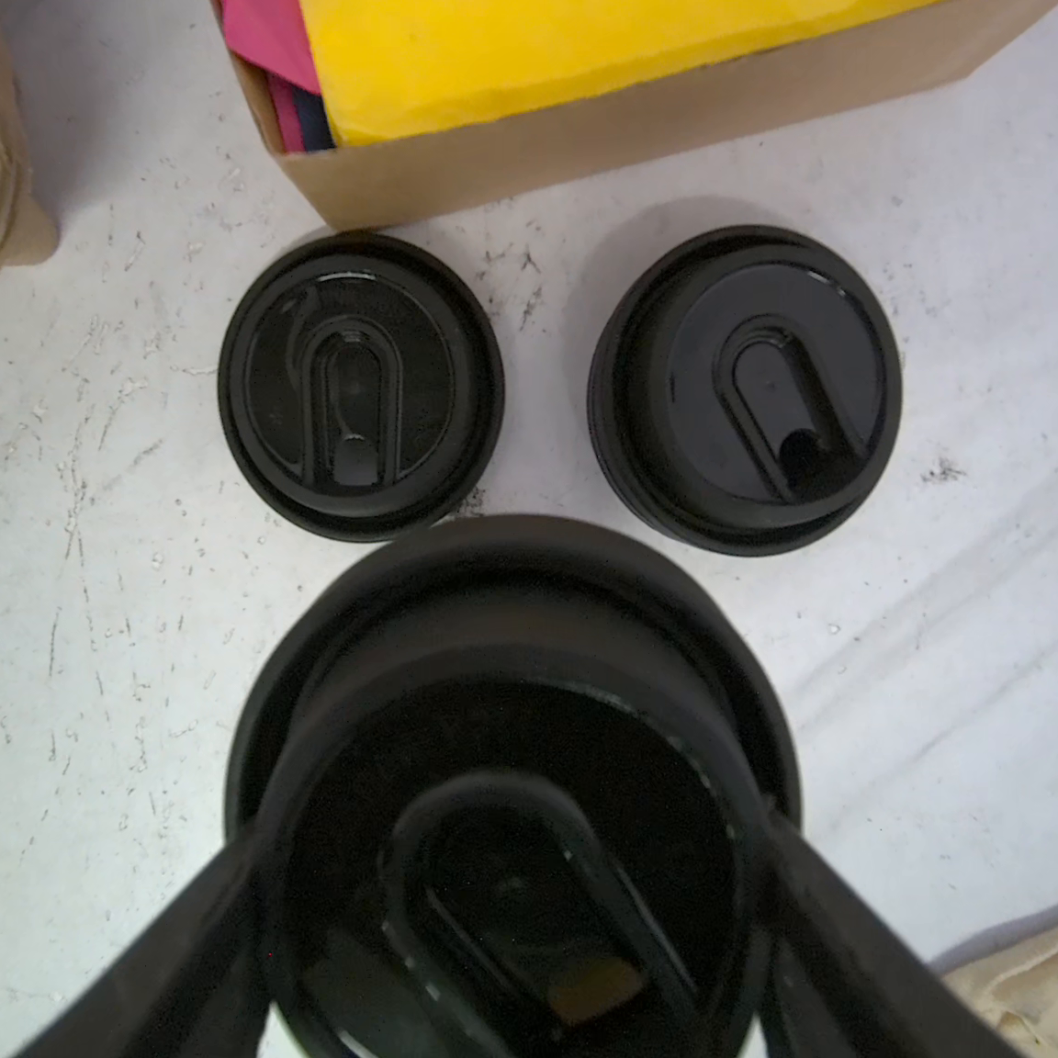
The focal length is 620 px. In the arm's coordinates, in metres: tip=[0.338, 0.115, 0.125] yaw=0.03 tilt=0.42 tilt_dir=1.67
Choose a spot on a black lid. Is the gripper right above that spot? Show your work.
Black lid: pixel (748, 377)
Going straight down, the gripper lands at: (500, 845)
Gap right in the picture ≈ 0.065 m
Gap up in the picture ≈ 0.076 m
Picture right, in the arm's axes = (cos(yaw), sin(yaw)) = (cos(0.03), sin(0.03)) = (1.000, 0.030)
Picture up, in the arm's axes = (-sin(yaw), cos(yaw)) = (-0.030, 1.000)
Move = gap right * picture right + gap up * picture up = 0.065 * (1.000, 0.030) + 0.076 * (-0.030, 1.000) = (0.063, 0.078) m
Target = tip + move = (0.338, 0.115) + (0.063, 0.078) = (0.401, 0.193) m
Distance to move = sqrt(0.063^2 + 0.078^2) = 0.100 m
Lined up (within 0.02 m)? 0.100 >= 0.02, so no
